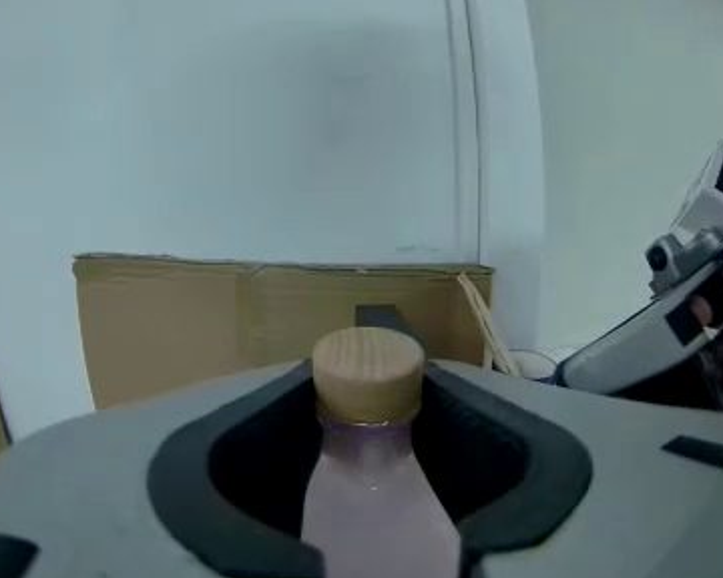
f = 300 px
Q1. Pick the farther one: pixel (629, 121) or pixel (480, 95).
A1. pixel (629, 121)

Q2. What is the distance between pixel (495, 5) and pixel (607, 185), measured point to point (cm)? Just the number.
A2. 56.3

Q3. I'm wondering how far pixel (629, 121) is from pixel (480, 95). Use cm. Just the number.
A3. 64.2

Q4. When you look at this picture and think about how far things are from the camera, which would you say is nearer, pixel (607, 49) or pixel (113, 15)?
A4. pixel (113, 15)

